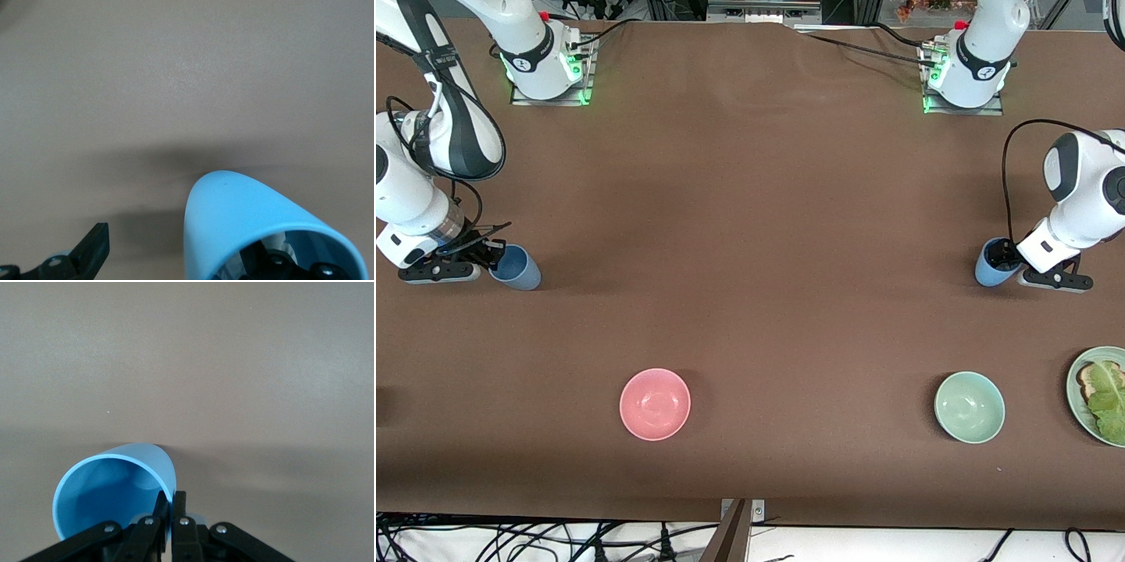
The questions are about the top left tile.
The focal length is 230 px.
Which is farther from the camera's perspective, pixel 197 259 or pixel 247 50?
pixel 247 50

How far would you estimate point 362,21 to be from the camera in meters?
0.175

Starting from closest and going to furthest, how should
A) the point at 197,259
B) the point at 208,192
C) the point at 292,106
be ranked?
the point at 197,259 → the point at 208,192 → the point at 292,106

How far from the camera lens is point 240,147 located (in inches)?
7.45

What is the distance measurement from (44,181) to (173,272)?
0.464 feet

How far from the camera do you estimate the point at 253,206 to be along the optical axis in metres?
0.135

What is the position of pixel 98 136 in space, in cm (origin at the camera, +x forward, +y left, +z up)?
(19.0, 7.6, 0.5)

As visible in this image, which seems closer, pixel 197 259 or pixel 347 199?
pixel 197 259

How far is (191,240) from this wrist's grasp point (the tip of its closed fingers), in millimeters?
30

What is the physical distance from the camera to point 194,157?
0.627 ft

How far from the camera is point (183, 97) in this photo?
0.607 ft

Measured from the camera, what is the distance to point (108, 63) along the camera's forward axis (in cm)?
18.3

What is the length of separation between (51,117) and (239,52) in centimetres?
16.4

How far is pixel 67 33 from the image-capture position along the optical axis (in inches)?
7.09

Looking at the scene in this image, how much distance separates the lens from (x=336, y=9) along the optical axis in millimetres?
174

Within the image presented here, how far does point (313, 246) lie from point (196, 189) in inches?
3.80

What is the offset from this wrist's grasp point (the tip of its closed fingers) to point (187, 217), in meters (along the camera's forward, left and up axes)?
(0.001, -0.009, 0.008)

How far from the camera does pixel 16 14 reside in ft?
0.587

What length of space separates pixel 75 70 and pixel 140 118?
6.5cm

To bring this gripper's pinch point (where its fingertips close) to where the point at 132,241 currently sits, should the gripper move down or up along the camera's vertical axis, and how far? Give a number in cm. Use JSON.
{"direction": "down", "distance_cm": 2.7}

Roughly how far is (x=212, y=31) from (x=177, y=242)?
0.594ft

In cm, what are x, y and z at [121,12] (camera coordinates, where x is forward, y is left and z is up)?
(17.7, 5.3, 10.3)

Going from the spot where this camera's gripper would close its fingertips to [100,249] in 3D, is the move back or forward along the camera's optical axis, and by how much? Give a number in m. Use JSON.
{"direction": "back", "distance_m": 0.028}

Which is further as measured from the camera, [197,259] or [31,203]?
[31,203]

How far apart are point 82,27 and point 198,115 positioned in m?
0.116

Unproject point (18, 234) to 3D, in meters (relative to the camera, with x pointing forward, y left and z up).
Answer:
(0.203, 0.154, -0.084)

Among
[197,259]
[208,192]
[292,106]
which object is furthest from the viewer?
[292,106]
